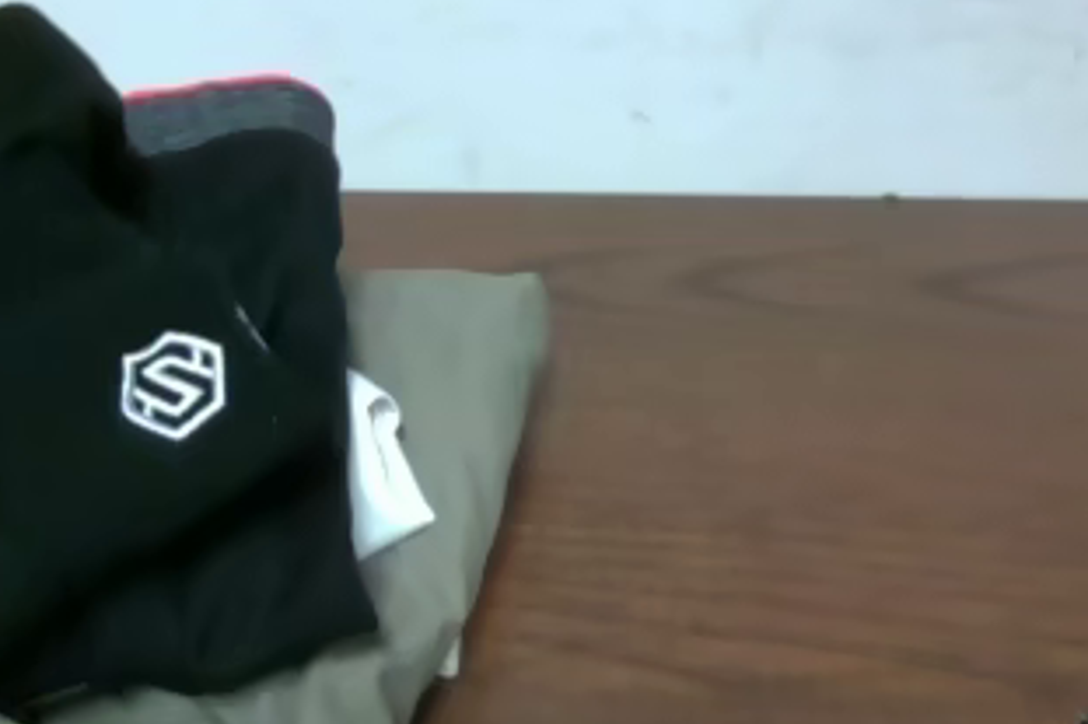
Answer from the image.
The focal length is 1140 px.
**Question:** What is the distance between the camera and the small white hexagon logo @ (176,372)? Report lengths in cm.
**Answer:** 24

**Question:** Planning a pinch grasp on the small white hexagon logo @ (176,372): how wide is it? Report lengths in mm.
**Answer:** 20

